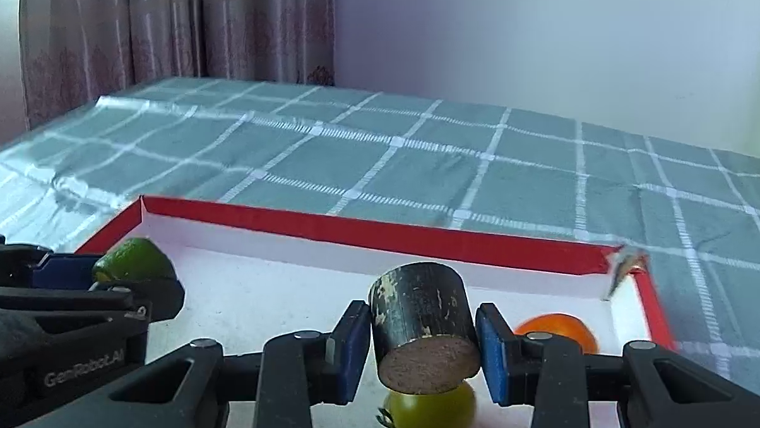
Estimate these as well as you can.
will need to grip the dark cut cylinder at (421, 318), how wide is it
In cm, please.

2.7 cm.

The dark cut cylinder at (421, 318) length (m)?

0.038 m.

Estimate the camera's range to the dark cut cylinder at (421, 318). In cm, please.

12.1 cm.

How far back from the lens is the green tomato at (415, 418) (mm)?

166 mm.

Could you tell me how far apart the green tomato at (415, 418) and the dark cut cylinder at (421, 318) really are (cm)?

6.9 cm.

